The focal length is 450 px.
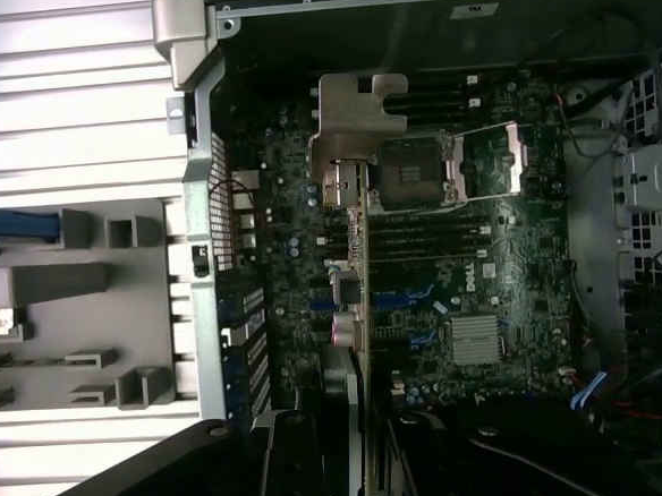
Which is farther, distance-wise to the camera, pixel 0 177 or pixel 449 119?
pixel 0 177

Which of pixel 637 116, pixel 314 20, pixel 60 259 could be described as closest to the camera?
pixel 314 20

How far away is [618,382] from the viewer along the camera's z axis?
0.326 m

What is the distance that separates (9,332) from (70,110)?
232mm

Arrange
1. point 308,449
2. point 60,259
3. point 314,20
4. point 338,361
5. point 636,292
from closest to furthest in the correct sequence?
point 308,449
point 338,361
point 314,20
point 636,292
point 60,259

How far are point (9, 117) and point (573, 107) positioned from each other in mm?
563

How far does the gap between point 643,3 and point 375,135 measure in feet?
0.996

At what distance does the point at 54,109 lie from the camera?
44.8 cm

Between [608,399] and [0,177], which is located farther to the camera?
[0,177]

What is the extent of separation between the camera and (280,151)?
1.383 ft

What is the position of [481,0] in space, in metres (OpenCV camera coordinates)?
(0.096, -0.159, 0.287)

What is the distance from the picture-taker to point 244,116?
1.302ft

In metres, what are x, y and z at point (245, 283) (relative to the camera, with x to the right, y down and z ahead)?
(-0.067, 0.028, 0.349)

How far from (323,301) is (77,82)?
1.102ft

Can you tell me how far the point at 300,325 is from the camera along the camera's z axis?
16.65 inches

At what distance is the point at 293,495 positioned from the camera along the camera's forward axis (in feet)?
0.243

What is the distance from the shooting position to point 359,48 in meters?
0.356

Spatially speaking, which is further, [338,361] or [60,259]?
[60,259]

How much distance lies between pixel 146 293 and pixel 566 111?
44.5 cm

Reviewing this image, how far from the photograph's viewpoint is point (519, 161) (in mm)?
365

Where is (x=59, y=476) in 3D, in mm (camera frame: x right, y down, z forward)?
(-281, 237, 448)

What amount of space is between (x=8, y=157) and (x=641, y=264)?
2.068ft

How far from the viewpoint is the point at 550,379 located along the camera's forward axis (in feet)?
1.373
